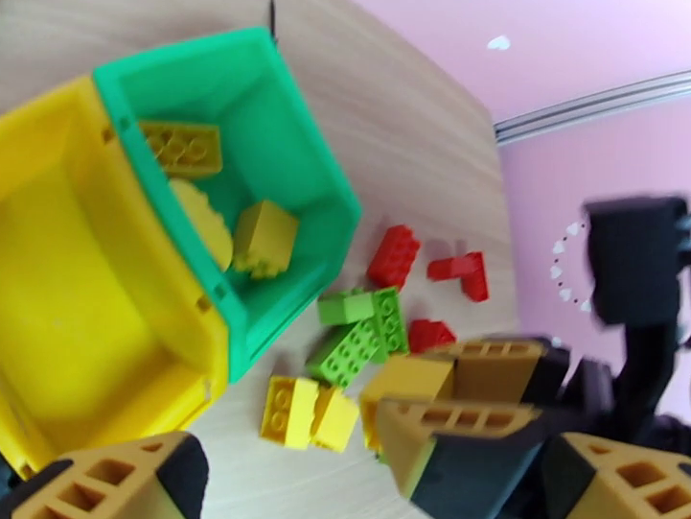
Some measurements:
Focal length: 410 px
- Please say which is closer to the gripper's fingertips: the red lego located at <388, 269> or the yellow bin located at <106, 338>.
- The yellow bin.
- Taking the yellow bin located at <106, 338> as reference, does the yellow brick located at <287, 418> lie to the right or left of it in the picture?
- Right.
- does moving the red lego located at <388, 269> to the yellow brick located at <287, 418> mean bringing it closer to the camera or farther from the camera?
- Closer.
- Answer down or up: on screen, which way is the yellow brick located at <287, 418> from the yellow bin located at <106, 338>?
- Down.
